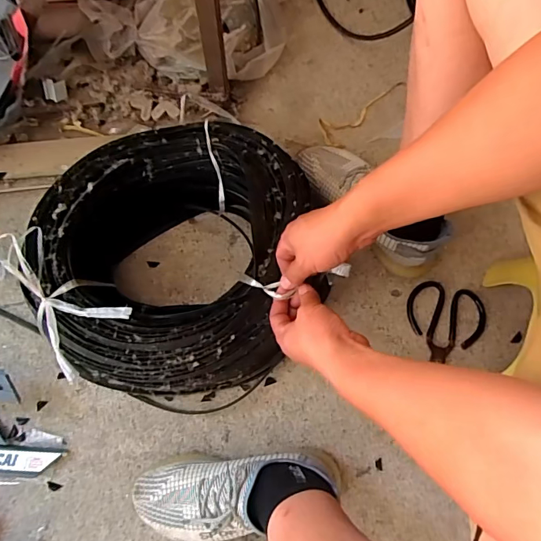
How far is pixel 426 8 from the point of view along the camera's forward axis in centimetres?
43.0

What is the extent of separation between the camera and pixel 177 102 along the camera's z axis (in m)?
0.799

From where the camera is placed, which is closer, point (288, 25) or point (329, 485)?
point (329, 485)

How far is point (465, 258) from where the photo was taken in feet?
2.459

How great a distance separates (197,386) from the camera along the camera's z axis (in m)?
0.638

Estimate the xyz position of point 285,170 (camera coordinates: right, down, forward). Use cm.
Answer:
(2.1, -14.1, 62.7)

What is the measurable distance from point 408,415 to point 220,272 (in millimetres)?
454

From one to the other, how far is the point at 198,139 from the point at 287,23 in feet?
1.243

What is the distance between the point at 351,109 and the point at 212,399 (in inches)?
22.31

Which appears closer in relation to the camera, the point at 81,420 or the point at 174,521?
the point at 174,521

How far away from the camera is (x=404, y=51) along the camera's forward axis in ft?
2.817

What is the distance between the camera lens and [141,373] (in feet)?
1.944

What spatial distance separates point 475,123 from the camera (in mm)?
352

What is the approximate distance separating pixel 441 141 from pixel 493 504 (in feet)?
0.894

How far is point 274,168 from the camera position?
0.629m

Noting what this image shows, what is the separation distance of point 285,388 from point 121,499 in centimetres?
28.6

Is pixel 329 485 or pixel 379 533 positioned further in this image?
pixel 379 533

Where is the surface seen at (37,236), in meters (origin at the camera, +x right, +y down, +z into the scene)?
(-0.310, -0.046, 0.591)

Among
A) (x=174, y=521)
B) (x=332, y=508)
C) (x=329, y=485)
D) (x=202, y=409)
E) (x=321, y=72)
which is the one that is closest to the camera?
(x=332, y=508)

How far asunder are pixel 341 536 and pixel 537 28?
46.4cm

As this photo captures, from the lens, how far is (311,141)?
79.6 centimetres

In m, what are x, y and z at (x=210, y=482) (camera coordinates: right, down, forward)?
(-0.078, 0.276, 0.578)

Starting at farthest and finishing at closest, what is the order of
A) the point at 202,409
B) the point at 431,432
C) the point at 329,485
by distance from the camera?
1. the point at 202,409
2. the point at 329,485
3. the point at 431,432
